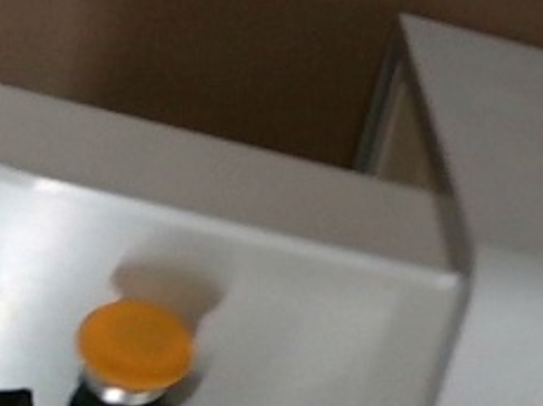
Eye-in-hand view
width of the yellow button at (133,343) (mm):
37
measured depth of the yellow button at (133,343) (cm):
30.2
